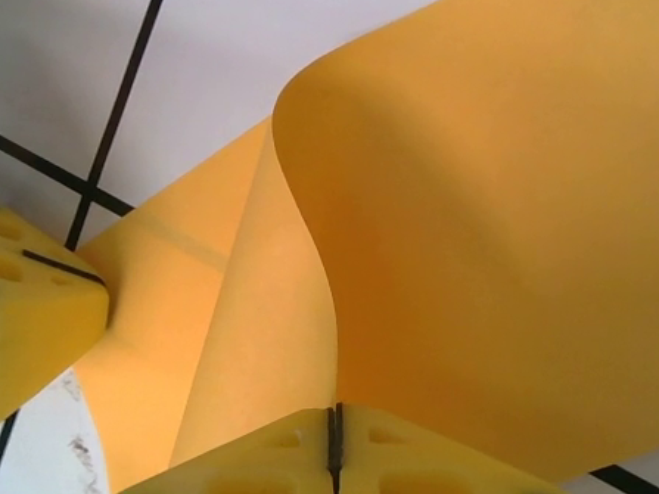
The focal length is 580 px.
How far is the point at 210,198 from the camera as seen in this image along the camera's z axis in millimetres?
139

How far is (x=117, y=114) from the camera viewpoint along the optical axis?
150mm

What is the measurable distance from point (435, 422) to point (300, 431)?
0.046 m

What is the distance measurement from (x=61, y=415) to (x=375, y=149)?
11.2 cm

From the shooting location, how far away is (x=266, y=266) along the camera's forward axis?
0.427 feet

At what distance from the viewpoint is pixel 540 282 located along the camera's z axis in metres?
0.110

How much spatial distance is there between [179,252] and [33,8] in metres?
0.086

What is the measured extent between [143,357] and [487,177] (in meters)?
0.095

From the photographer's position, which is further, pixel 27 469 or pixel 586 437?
pixel 27 469

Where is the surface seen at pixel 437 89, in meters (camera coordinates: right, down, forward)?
(0.022, -0.032, 0.117)

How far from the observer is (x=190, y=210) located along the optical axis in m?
0.141

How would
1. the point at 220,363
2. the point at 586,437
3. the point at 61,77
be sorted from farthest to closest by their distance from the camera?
the point at 61,77 → the point at 220,363 → the point at 586,437

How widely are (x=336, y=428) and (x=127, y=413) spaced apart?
8.8 cm

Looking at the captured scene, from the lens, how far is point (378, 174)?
0.397 feet

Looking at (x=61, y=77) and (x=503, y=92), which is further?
(x=61, y=77)

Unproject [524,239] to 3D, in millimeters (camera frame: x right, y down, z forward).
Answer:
(37, -1, 111)

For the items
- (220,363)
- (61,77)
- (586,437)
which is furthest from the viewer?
(61,77)

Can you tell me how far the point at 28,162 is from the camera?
162 mm

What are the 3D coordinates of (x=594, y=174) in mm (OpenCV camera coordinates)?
(49, -13, 107)

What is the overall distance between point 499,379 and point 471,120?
2.00 inches

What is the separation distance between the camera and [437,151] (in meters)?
0.117

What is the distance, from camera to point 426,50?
118 mm

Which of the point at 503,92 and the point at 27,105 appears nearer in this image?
the point at 503,92
